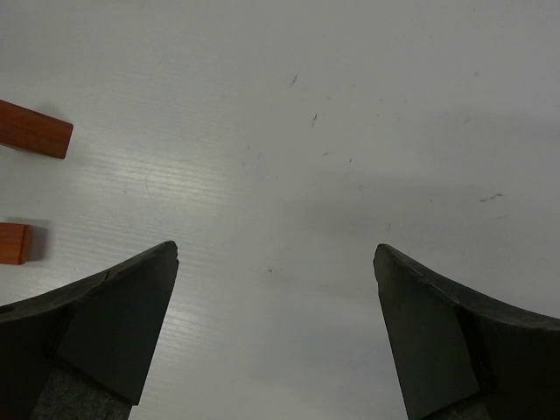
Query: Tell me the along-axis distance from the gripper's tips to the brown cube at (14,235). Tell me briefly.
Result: About 6.0 cm.
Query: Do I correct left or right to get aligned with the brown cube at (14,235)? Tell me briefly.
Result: Left, as far as I can tell.
